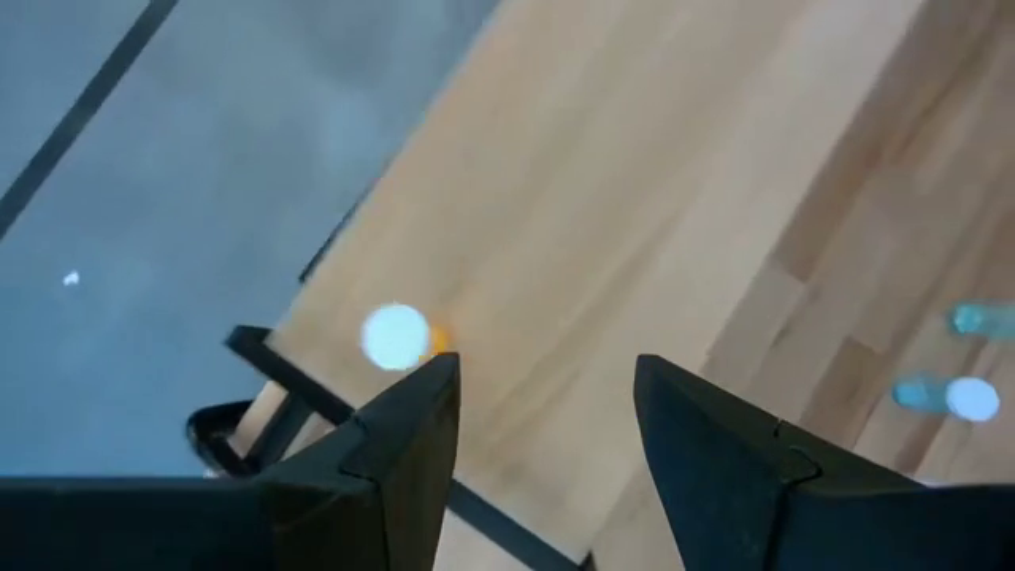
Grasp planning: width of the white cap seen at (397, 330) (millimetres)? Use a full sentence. The breadth of the white cap seen at (397, 330) is about 27 mm.
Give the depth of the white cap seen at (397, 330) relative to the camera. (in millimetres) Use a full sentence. In camera coordinates, the white cap seen at (397, 330) has a depth of 206 mm.
